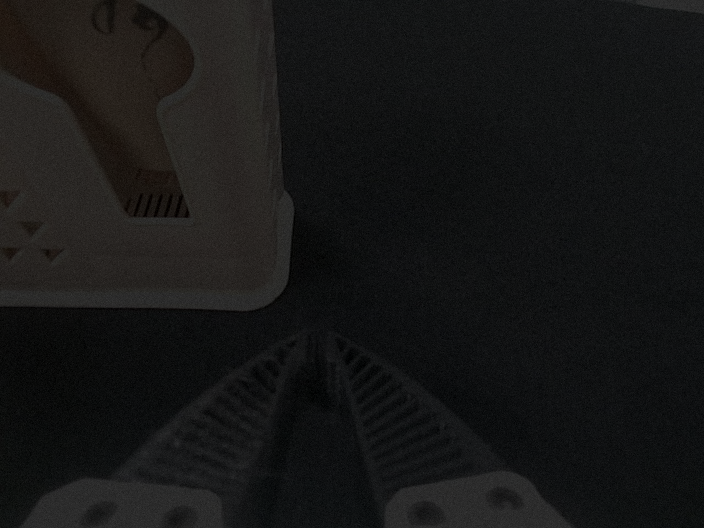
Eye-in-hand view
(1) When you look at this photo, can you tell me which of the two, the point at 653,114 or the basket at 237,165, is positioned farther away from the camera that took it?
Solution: The point at 653,114.
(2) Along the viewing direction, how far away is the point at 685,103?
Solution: 29.9 cm.
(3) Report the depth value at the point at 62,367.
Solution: 18.9 cm.
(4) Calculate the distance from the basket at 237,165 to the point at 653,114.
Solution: 26.1 cm.
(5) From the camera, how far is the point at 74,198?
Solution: 15.1 cm.
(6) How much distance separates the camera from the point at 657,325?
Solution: 21.2 cm.
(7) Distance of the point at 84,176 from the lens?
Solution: 14.5 cm.
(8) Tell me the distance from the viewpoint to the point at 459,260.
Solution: 22.6 cm.
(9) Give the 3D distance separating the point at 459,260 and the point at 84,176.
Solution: 15.3 cm.
